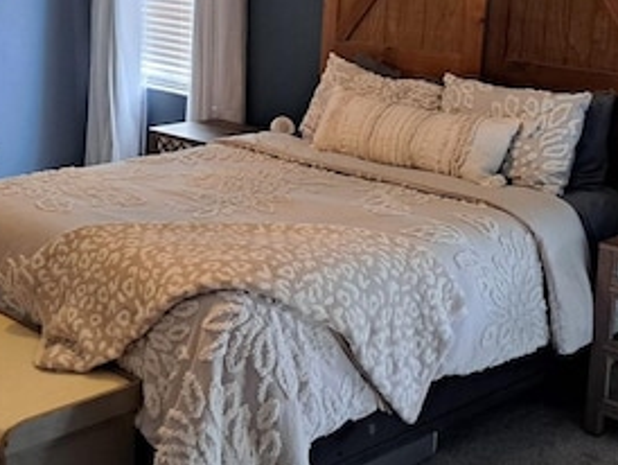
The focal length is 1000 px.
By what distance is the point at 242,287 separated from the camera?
97.6 inches

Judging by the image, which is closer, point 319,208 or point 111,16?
point 319,208

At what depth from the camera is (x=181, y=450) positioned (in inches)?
94.1

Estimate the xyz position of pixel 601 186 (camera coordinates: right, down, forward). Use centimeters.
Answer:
(106, -18, 376)

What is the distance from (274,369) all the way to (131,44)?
3593 millimetres

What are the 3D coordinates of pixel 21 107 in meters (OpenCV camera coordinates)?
(-1.70, -0.73, 5.72)

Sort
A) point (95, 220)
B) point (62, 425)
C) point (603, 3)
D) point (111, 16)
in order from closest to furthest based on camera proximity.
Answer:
point (62, 425) < point (95, 220) < point (603, 3) < point (111, 16)

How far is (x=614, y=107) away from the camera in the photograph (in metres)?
3.82

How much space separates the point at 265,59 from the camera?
16.8 ft

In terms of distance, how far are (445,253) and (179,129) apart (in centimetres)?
223

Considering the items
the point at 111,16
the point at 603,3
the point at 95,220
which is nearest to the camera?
the point at 95,220

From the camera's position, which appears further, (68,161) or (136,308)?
(68,161)

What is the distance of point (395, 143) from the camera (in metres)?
3.89

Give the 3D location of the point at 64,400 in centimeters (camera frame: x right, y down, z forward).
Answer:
(-60, 41, 243)

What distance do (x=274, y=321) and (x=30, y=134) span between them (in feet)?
12.3

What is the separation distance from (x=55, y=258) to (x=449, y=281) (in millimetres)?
1136

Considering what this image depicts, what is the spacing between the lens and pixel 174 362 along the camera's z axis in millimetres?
2474

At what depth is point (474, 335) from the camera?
306cm

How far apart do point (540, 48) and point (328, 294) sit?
1.87 metres

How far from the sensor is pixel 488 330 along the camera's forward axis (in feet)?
10.2

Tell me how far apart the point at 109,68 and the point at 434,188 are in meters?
2.79

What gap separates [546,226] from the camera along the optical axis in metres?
3.36

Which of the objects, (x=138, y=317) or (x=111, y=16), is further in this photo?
(x=111, y=16)
